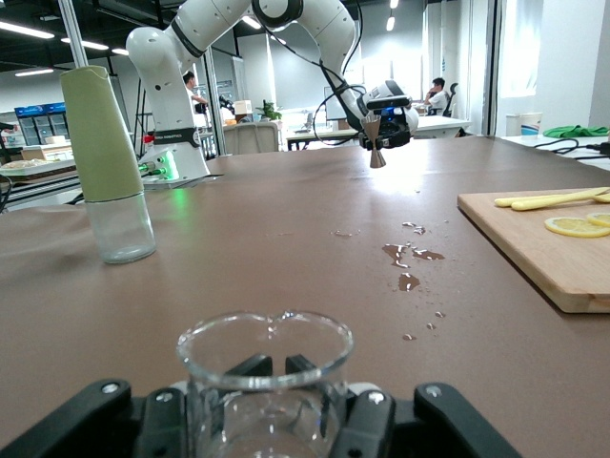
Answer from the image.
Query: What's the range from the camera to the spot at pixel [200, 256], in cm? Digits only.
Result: 46.9
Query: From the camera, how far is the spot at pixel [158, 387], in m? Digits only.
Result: 0.240
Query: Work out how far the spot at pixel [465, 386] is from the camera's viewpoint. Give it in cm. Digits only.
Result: 21.6
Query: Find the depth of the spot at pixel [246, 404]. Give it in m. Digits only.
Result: 0.102
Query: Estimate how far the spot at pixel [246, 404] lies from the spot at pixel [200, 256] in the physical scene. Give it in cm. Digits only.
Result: 38.6
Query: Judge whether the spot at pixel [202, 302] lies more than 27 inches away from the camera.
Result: Nope
